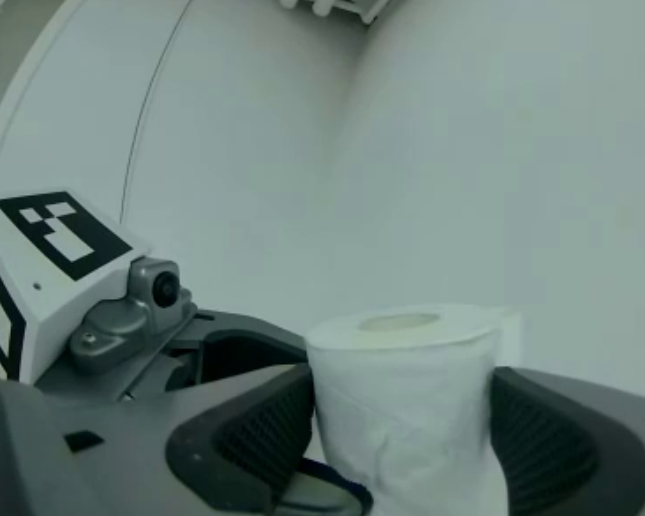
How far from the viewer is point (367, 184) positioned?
787 millimetres

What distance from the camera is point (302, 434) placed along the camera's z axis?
0.088 meters

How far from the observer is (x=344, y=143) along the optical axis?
42.75 inches

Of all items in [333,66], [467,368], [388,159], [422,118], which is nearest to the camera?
[467,368]

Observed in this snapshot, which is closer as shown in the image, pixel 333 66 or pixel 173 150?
pixel 173 150

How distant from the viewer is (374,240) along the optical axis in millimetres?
677

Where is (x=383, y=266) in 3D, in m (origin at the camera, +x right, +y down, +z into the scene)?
(0.142, 0.022, 0.616)

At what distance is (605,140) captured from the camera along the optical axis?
18.1cm

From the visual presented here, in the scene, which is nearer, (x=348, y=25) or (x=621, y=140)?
(x=621, y=140)

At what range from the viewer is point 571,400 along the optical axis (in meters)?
0.043

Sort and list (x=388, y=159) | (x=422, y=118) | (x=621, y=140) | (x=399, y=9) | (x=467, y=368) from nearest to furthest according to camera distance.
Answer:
(x=467, y=368) < (x=621, y=140) < (x=422, y=118) < (x=388, y=159) < (x=399, y=9)

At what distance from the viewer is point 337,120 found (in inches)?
47.86

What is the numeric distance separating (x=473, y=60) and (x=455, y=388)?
0.642m

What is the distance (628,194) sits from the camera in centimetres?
15.8

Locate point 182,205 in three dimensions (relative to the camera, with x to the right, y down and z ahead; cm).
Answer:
(-54.8, -19.6, 101.9)

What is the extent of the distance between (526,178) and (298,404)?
0.389m

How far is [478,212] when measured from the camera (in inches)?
14.53

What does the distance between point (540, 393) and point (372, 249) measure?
24.99 inches

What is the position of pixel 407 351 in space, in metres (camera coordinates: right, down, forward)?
(0.023, 0.027, 0.071)

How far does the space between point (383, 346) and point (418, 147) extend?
603mm

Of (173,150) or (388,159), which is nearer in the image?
(388,159)

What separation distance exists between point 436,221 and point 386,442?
1.489 ft

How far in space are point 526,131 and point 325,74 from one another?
1199 mm
